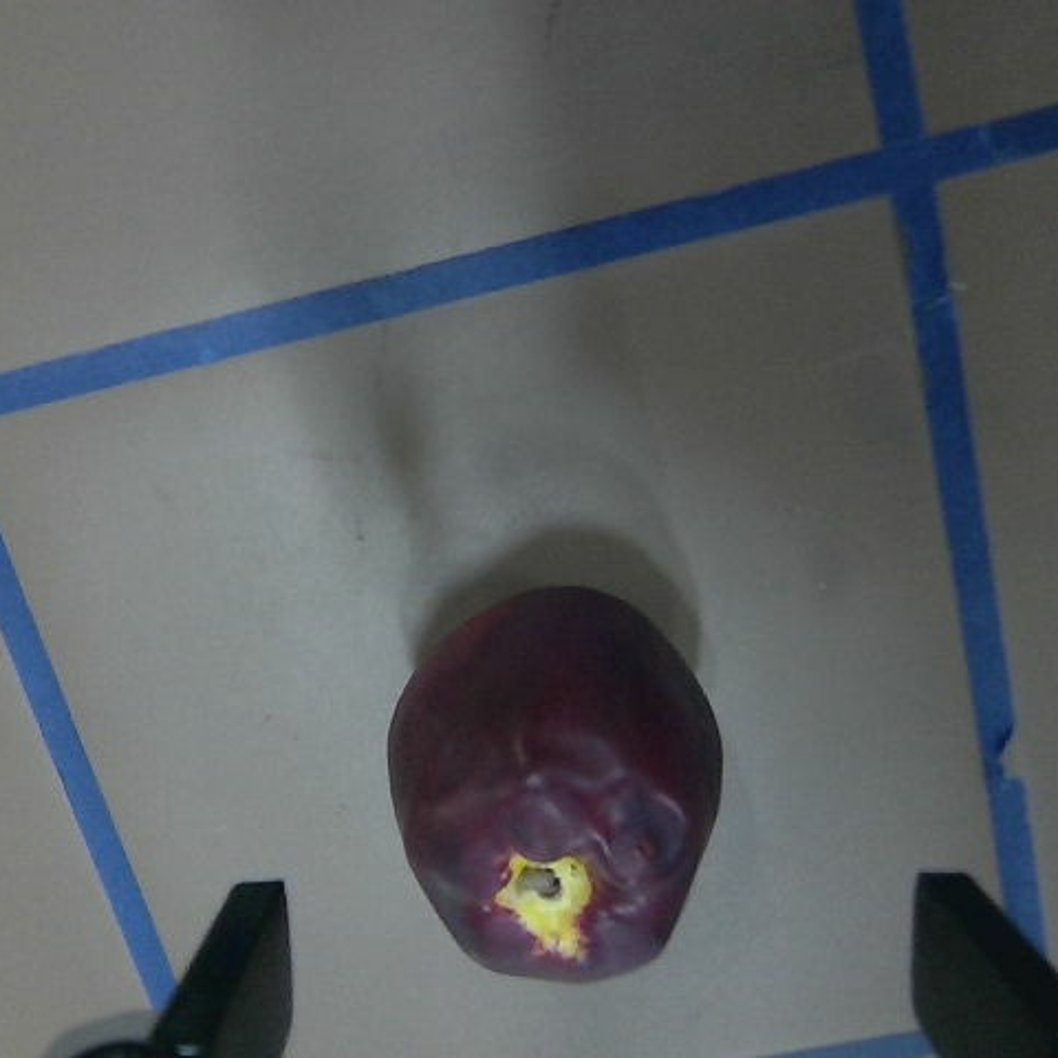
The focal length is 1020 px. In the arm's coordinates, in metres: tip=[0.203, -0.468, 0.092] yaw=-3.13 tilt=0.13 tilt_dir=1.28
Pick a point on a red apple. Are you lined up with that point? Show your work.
Red apple: pixel (556, 737)
Going straight down, the gripper lands at: (588, 787)
Gap right in the image ≈ -0.006 m
Gap up in the image ≈ 0.009 m
Image right, in the arm's axes = (cos(yaw), sin(yaw)) = (cos(-3.13), sin(-3.13)) = (-1.000, -0.012)
Image up, in the arm's axes = (-sin(yaw), cos(yaw)) = (0.012, -1.000)
Move = gap right * image right + gap up * image up = -0.006 * (-1.000, -0.012) + 0.009 * (0.012, -1.000) = (0.006, -0.009) m
Goal = tip + move = (0.203, -0.468) + (0.006, -0.009) = (0.209, -0.477) m
Distance to move = sqrt(0.006^2 + (-0.009)^2) = 0.011 m
Lined up (within 0.02 m)? 0.011 < 0.02, so yes
